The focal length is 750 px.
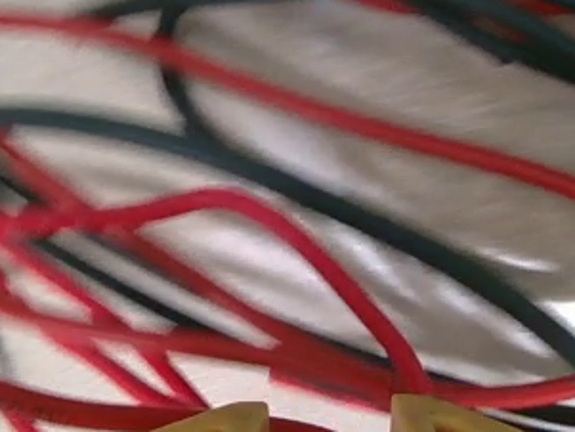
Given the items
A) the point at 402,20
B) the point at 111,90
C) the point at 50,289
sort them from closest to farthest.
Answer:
the point at 402,20
the point at 111,90
the point at 50,289

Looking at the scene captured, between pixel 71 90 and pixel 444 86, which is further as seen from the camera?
pixel 71 90

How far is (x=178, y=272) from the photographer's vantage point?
0.129 metres

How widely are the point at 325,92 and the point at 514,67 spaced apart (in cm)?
2.9

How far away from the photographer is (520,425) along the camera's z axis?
121 millimetres

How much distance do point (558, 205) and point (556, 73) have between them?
0.020 meters

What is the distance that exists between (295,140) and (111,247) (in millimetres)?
40

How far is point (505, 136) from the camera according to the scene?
0.353 ft

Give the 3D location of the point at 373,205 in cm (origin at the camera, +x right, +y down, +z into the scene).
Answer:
(1.4, -0.2, 12.0)

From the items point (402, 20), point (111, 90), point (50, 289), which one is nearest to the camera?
point (402, 20)

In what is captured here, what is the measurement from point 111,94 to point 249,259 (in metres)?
0.037

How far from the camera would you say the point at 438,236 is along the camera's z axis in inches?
4.65

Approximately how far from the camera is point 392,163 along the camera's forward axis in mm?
116

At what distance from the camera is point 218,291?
127 mm

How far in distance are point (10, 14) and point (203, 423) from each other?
0.083m

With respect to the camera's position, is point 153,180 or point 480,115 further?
point 153,180

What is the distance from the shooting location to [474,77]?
0.106m

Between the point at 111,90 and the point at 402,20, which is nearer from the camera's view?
the point at 402,20

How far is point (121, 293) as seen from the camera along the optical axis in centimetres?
13.7

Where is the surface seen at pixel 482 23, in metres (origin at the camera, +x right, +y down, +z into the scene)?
(0.026, -0.026, 0.099)

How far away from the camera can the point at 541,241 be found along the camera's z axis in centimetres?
11.2

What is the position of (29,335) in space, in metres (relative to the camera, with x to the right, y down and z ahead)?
(-0.054, 0.025, 0.164)
